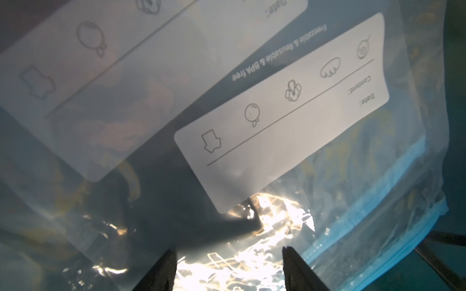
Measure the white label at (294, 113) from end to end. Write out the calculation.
Actual size ≈ 12.9 cm
Opposite edges: (195, 174), (382, 61)
Apparent size = sqrt((382 - 195)^2 + (174 - 61)^2) = 218 px
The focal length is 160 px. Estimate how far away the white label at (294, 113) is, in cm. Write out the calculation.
Distance from the camera = focal length * actual size / apparent size = 160 * 12.9 / 218 = 9.5 cm
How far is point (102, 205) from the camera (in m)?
0.078
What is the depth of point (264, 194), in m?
0.101
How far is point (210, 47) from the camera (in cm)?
7.3
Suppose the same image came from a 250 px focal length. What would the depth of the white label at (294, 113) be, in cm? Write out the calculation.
Distance from the camera = focal length * actual size / apparent size = 250 * 12.9 / 218 = 14.8 cm
